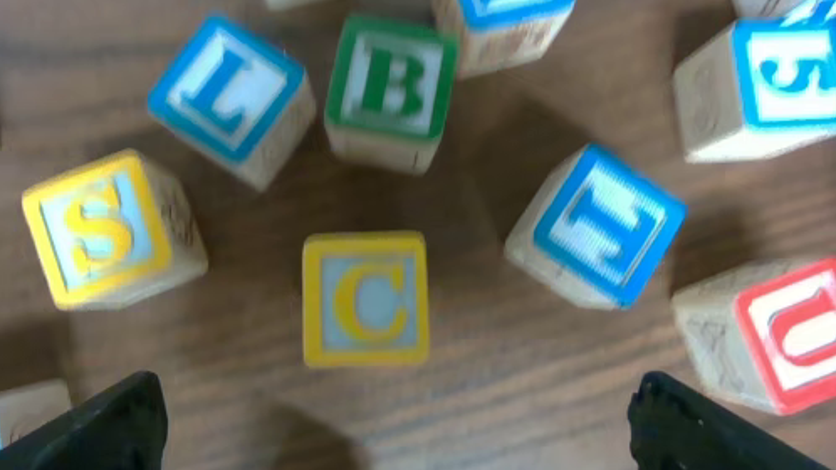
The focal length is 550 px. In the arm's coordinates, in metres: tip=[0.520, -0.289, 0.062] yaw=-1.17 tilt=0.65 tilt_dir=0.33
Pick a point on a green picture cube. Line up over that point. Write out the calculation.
Green picture cube: pixel (391, 84)
Spot straight below the gripper: (377, 372)
Gap right in the image ~ 0.001 m
Gap up in the image ~ 0.074 m
Image right, in the arm's axes = (cos(yaw), sin(yaw)) = (cos(-1.17), sin(-1.17)) = (0.390, -0.921)
Image up, in the arm's axes = (-sin(yaw), cos(yaw)) = (0.921, 0.390)
Move = gap right * image right + gap up * image up = 0.001 * (0.390, -0.921) + 0.074 * (0.921, 0.390) = (0.069, 0.028) m
New position = tip + move = (0.520, -0.289) + (0.069, 0.028) = (0.589, -0.261) m
Length of the move = sqrt(0.069**2 + 0.028**2) = 0.074 m
Lined up to begin with (within 0.02 m)? 0.074 >= 0.02, so no
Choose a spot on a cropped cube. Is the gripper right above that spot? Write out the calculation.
Cropped cube: pixel (600, 222)
Spot straight below the gripper: (377, 372)
Gap right in the image ~ 0.053 m
Gap up in the image ~ 0.040 m
Image right, in the arm's axes = (cos(yaw), sin(yaw)) = (cos(-1.17), sin(-1.17)) = (0.390, -0.921)
Image up, in the arm's axes = (-sin(yaw), cos(yaw)) = (0.921, 0.390)
Move = gap right * image right + gap up * image up = 0.053 * (0.390, -0.921) + 0.040 * (0.921, 0.390) = (0.058, -0.033) m
New position = tip + move = (0.520, -0.289) + (0.058, -0.033) = (0.578, -0.322) m
Length of the move = sqrt(0.058**2 + (-0.033)**2) = 0.067 m
Lined up (within 0.02 m)? 0.067 >= 0.02, so no
